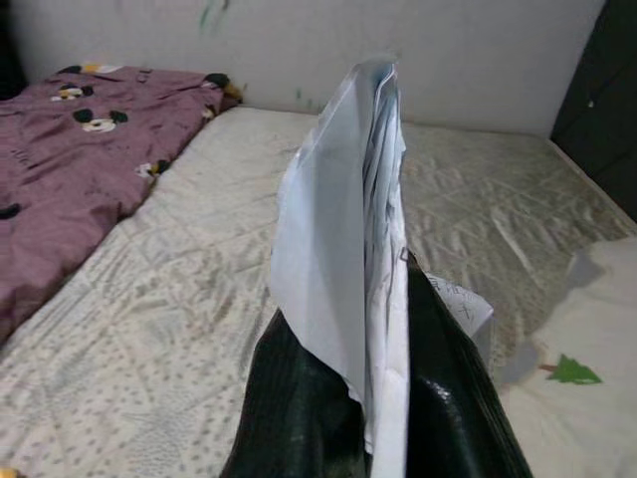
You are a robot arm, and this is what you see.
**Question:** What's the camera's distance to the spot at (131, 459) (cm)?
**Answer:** That's 43.9 centimeters.

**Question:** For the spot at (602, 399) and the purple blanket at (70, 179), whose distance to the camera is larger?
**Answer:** It's the purple blanket at (70, 179).

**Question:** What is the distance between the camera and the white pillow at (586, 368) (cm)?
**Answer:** Its depth is about 40.7 centimeters.

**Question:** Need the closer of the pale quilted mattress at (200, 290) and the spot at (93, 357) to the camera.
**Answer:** Pretty sure it's the spot at (93, 357).

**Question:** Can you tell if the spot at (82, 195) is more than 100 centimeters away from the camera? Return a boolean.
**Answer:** False

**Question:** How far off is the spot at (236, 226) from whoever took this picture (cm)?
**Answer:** 79.8 centimeters.

